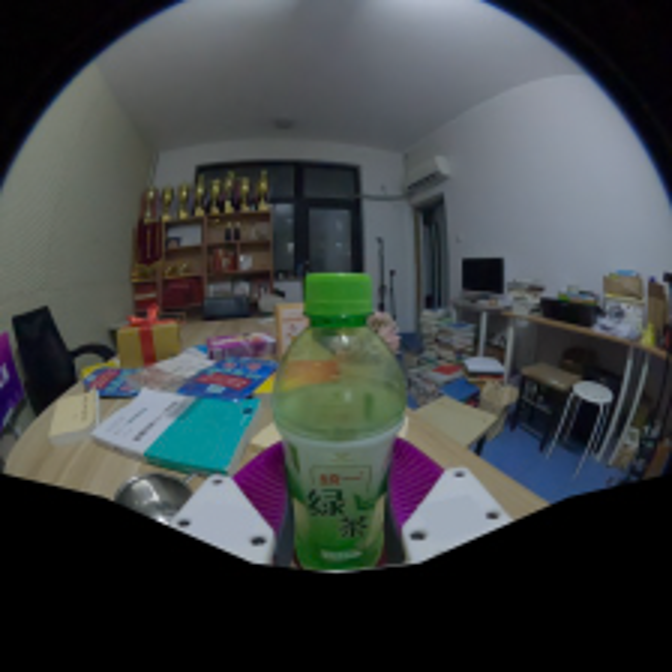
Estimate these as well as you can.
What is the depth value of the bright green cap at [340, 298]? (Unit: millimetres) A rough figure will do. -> 97 millimeters.
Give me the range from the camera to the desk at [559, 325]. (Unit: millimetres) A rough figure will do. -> 1094 millimeters.
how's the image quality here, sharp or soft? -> Soft, low-res fisheye view
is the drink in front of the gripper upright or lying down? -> It's standing upright.
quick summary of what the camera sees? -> A fisheye view of a cluttered office with a green tea bottle up close, books on a round-edged wooden table, and trophies on a shelf at the back.
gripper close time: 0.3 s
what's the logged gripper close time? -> 0.3 s
